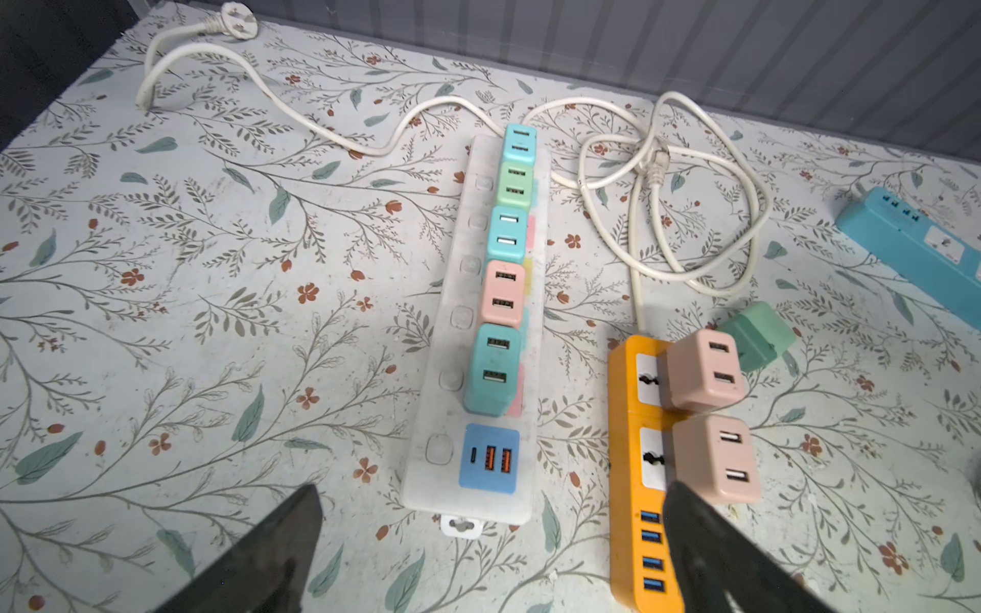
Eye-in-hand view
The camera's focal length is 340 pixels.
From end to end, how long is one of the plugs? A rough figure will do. 4 cm.
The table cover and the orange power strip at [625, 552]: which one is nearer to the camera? The orange power strip.
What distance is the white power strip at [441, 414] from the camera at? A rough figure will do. 22 cm.
